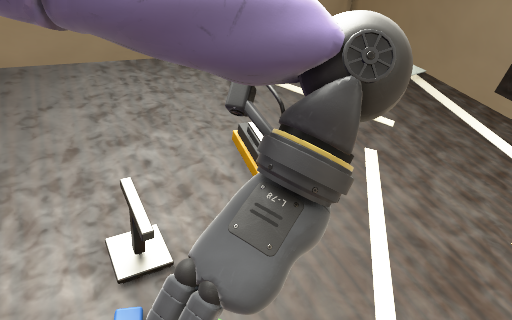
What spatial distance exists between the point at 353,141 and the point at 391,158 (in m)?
0.578

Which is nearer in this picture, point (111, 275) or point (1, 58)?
point (111, 275)

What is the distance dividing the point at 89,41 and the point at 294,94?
980 millimetres

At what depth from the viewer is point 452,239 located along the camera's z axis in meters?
0.581

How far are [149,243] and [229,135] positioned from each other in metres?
0.304

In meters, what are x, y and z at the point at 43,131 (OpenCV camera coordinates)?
(-0.377, -0.051, 0.635)

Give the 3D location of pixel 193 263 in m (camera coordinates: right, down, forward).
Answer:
(-0.038, 0.063, 0.218)

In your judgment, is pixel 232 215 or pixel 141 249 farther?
pixel 141 249

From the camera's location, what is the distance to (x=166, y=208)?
53.7 centimetres

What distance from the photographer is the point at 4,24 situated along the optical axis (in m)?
1.264

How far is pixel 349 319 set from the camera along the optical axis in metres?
0.441

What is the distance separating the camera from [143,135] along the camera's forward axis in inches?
26.45

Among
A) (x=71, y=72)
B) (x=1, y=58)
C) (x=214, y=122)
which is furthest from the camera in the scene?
(x=1, y=58)

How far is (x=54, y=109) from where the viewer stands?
693 millimetres

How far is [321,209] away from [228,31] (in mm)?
121

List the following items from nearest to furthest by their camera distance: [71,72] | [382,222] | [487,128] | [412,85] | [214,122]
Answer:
1. [382,222]
2. [214,122]
3. [71,72]
4. [487,128]
5. [412,85]

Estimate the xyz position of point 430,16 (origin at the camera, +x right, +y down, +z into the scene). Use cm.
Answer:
(79.2, -65.1, 162.6)

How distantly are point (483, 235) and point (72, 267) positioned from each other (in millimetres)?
627

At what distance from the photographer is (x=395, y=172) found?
0.706 meters

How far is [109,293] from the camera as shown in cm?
41.9

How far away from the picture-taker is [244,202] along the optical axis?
22.6 cm

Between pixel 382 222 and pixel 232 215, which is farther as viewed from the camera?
pixel 382 222

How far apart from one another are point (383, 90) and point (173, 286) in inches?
6.66
